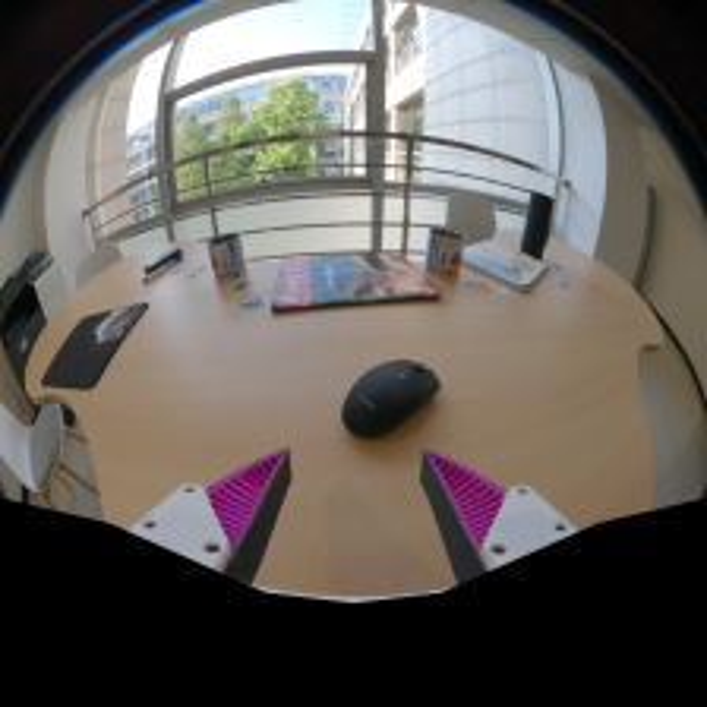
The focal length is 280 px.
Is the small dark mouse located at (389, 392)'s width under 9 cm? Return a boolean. true
